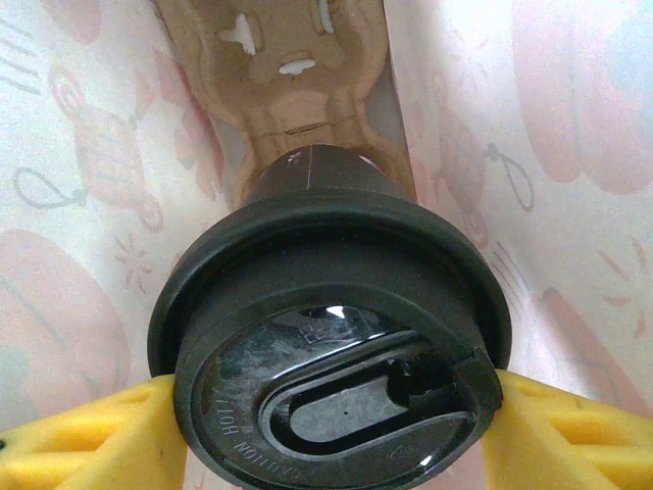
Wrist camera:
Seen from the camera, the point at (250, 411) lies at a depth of 82 mm.
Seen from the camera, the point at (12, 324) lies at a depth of 86 mm.
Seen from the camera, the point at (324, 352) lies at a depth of 76 mm.
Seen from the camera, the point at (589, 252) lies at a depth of 90 mm.
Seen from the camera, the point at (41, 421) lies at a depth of 70 mm.
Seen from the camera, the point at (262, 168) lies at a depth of 227 mm.
